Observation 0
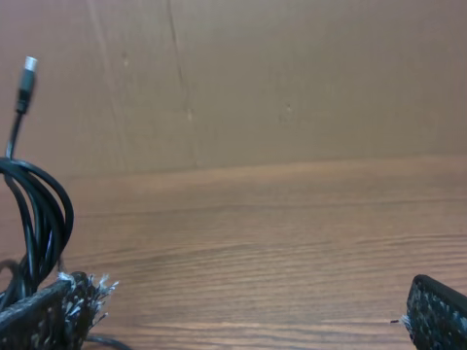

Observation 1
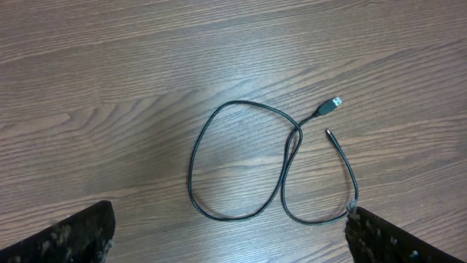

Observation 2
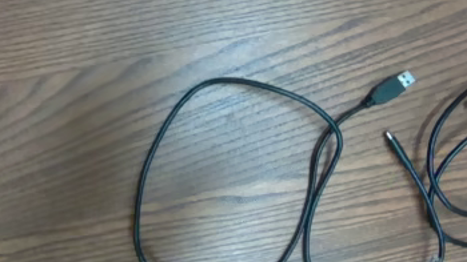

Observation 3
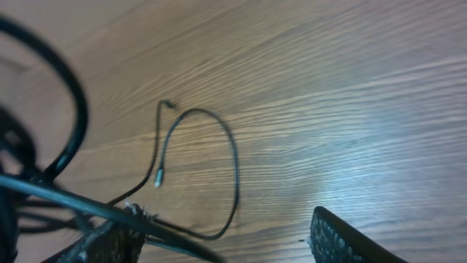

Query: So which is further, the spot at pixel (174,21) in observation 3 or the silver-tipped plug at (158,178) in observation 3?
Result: That's the spot at pixel (174,21) in observation 3.
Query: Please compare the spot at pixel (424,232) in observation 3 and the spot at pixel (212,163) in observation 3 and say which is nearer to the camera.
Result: I'd say the spot at pixel (424,232) in observation 3.
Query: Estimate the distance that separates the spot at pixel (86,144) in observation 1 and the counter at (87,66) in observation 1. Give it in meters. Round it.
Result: Roughly 0.11 meters in a straight line.
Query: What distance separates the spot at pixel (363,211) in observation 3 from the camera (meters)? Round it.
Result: It's roughly 0.26 meters from the lens.
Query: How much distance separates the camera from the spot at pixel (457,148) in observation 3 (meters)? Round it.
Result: That's 0.24 meters.
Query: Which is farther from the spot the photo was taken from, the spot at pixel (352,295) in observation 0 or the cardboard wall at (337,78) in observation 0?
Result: It would be the cardboard wall at (337,78) in observation 0.
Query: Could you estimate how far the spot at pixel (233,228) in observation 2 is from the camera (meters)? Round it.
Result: I'd say 0.37 meters.
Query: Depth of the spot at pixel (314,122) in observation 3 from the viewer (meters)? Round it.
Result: Somewhere near 0.31 meters.
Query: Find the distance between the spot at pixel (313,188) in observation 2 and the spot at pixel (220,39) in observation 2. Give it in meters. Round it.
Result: Around 0.15 meters.
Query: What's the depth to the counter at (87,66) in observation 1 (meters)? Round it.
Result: 0.34 meters or so.
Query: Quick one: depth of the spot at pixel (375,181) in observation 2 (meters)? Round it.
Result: The depth is 0.38 meters.
